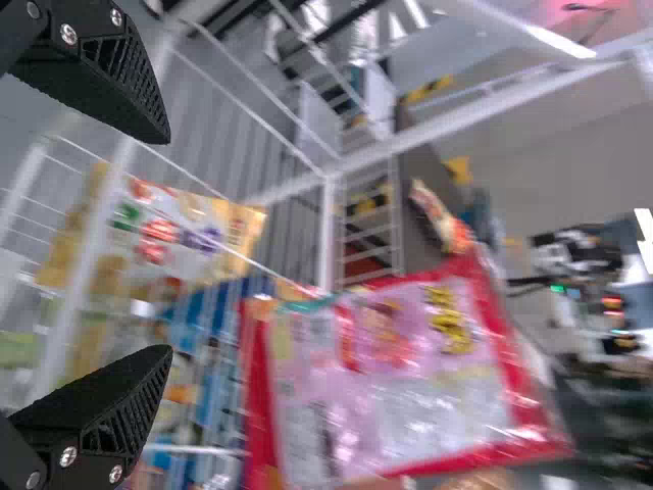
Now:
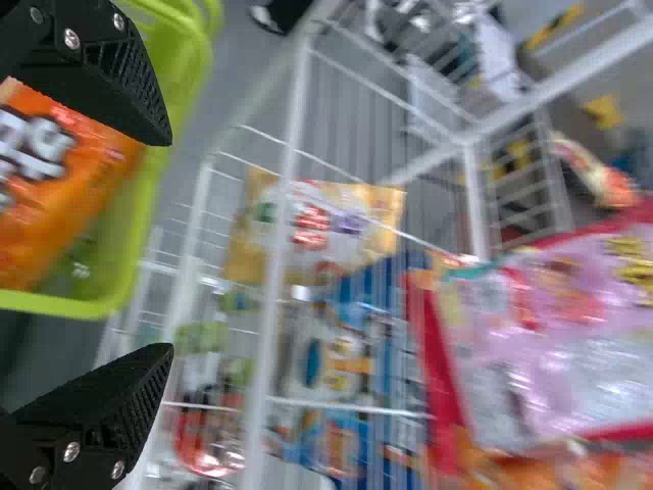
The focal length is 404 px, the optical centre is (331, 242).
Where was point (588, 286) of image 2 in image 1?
[405, 330]
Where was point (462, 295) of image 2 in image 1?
[293, 329]
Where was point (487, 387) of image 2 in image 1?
[303, 426]
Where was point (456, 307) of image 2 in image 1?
[285, 341]
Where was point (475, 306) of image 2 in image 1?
[304, 342]
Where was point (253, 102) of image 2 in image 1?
hidden
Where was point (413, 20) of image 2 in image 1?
[313, 52]
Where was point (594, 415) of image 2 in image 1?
[393, 455]
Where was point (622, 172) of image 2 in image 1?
[466, 224]
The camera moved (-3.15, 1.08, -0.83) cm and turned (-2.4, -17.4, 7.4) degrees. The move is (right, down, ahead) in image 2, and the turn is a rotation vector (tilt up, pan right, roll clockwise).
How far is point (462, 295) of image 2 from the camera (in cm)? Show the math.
Same point in image 1: (293, 329)
Lens distortion: small
With the camera's turn undone = (293, 329) rotated by (2.4, 17.4, -7.4) degrees = (427, 309)
Parallax in x = 427 - 462 = -35 px
Pixels from centre = 427 - 331 = 96 px
Depth = (focal length × move right - pixels from centre × move ahead) / parallax = (404 × (-3.15) - 96 × (-0.83)) / (-35) = (-1272.6 - (-79.68)) / (-35) = -1192.92 / (-35) = 34.1 cm
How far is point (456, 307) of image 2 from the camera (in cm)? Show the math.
Same point in image 1: (285, 341)
Lens distortion: small
With the camera's turn undone = (285, 341) rotated by (2.4, 17.4, -7.4) degrees = (421, 322)
Parallax in x = 421 - 456 = -35 px
Pixels from centre = 421 - 331 = 90 px
Depth = (focal length × move right - pixels from centre × move ahead) / parallax = (404 × (-3.15) - 90 × (-0.83)) / (-35) = (-1272.6 - (-74.7)) / (-35) = -1197.9 / (-35) = 34.2 cm
